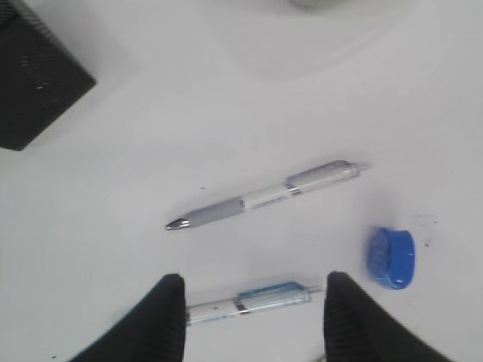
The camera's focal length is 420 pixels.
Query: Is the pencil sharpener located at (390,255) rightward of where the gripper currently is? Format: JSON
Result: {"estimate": true}
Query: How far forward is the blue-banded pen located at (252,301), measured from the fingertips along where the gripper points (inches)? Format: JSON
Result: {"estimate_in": 5.6}
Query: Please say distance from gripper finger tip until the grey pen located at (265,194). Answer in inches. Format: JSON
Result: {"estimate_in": 6.7}
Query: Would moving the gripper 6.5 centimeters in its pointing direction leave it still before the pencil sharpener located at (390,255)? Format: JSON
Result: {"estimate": true}
